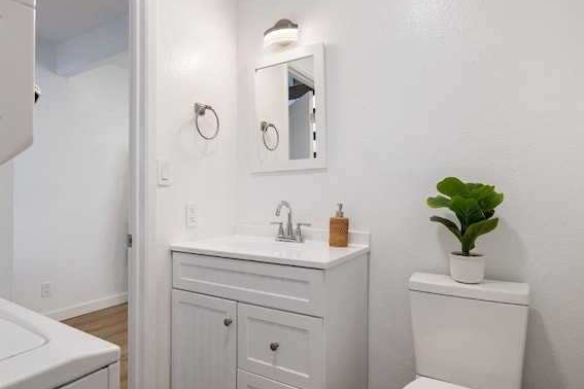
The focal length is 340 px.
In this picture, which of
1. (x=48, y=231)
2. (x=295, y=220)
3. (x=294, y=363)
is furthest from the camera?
(x=48, y=231)

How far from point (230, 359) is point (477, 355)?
3.03 feet

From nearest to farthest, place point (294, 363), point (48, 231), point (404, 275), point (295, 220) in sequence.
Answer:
point (294, 363) → point (404, 275) → point (295, 220) → point (48, 231)

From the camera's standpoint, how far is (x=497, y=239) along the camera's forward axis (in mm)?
1410

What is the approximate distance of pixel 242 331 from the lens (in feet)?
4.50

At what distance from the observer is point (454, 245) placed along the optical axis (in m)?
1.48

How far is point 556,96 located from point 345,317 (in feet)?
3.81

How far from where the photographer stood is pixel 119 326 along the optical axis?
2.83 metres

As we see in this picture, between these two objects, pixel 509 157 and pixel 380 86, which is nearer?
pixel 509 157

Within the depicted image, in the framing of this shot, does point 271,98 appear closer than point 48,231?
Yes

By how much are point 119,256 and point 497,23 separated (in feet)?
11.6

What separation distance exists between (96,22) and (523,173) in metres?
3.05

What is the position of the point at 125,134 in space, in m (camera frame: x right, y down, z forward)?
(-1.71, -0.61, 3.46)

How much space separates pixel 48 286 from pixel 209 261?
229cm

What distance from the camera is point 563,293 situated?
1306mm

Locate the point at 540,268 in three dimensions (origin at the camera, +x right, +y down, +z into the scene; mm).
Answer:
(942, 281, 1339)

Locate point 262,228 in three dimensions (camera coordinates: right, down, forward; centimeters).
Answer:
(-17, 20, 194)

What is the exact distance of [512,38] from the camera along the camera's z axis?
140 cm

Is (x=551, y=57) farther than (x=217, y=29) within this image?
No

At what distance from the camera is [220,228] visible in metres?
1.92

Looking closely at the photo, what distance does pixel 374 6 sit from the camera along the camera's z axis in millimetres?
1676

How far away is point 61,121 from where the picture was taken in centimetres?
295

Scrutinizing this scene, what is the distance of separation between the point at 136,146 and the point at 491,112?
1.51 meters
